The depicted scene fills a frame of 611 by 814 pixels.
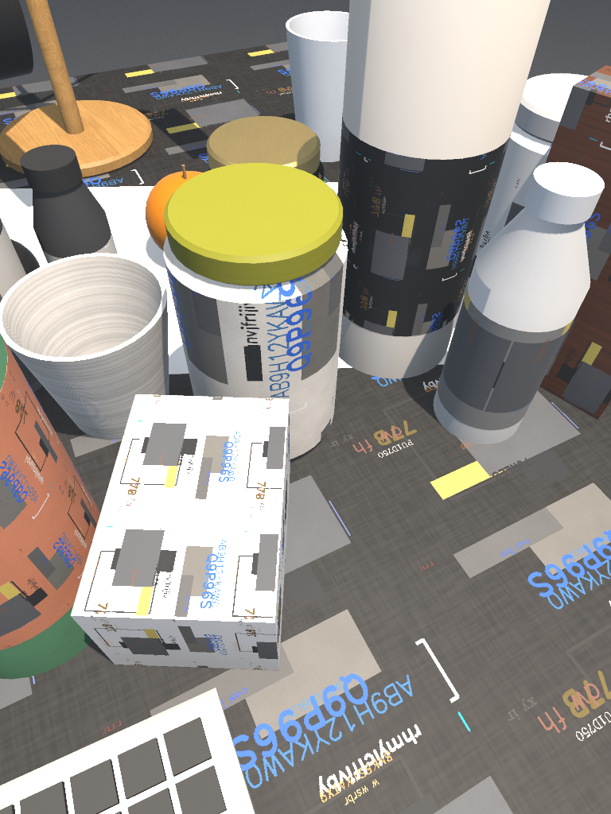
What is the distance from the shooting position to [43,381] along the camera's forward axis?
302 mm

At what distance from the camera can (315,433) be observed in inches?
13.02

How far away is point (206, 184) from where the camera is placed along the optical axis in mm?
260

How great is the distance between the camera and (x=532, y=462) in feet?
1.125

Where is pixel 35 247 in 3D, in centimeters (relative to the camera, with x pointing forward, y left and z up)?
(47.5, 23.0, 13.6)

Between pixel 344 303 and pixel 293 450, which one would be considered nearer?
pixel 293 450

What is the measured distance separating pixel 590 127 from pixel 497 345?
0.368 ft

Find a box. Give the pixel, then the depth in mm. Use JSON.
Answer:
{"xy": [192, 536], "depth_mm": 234}

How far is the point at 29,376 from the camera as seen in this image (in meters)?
0.356

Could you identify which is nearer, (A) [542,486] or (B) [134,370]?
(B) [134,370]

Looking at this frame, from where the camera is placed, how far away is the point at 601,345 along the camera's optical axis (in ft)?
1.091

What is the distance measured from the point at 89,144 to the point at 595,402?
0.524 meters

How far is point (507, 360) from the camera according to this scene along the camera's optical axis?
0.294 metres

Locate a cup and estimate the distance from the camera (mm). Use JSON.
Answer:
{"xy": [319, 75], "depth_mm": 504}

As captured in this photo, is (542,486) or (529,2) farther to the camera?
(542,486)

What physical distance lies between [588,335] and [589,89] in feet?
0.440

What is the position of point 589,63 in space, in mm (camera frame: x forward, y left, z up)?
(2409, -1228, 1483)

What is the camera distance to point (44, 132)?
578 mm

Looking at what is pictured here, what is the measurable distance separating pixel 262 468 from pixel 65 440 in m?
0.160
